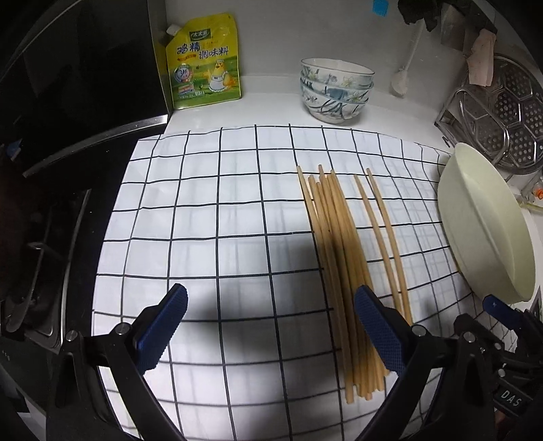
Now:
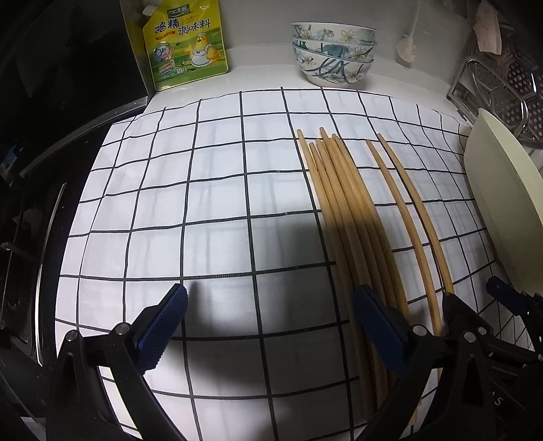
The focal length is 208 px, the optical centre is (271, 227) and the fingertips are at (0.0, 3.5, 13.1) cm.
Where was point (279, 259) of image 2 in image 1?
[287, 266]
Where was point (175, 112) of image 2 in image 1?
[199, 137]
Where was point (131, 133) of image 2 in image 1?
[160, 153]
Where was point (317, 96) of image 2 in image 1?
[318, 134]
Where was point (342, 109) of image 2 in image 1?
[337, 146]
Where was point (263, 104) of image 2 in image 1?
[274, 140]
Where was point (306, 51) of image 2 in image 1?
[312, 91]
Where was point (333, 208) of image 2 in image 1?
[325, 230]
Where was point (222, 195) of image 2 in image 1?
[245, 216]
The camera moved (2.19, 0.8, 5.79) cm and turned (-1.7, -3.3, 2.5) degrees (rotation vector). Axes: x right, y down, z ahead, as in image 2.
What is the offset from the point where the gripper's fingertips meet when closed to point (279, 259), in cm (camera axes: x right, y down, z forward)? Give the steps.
Match in image 1: (287, 266)
Lens distortion: small
Corrected for the turn = (287, 266) rotated by (1.7, 3.3, -2.5) degrees = (301, 259)
Disparity in x = 301 - 279 = 22 px
Pixels from centre = 301 - 271 = 30 px
Depth = (focal length × move right - pixels from centre × move ahead) / disparity = (208 × 2.19 - 30 × 5.79) / 22 = (455.52 - 173.7) / 22 = 281.82 / 22 = 12.8 cm
Right of the camera = (x - centre x) × depth / focal length = (279 - 271) × 12.8 / 208 = 0.5 cm
Down from the camera = (y - centre y) × depth / focal length = (259 - 227) × 12.8 / 208 = 2.0 cm
Offset = (right, down, depth) - fingertips = (0.5, 2.0, 12.8) - (0.0, 3.5, 13.1) = (0.5, -1.5, -0.3) cm
Would the fingertips close on that exact spot? maybe
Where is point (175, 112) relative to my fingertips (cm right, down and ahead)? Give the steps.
Match in image 1: (199, 137)
Lens distortion: too large to triangulate
Depth by eye ≈ 19.1 cm
Right of the camera ≈ -10.8 cm
Down from the camera ≈ -13.1 cm
Offset = (right, down, depth) - fingertips = (-10.8, -13.1, 19.1) - (0.0, 3.5, 13.1) = (-10.8, -16.6, 6.0) cm
Would the fingertips close on that exact spot? no
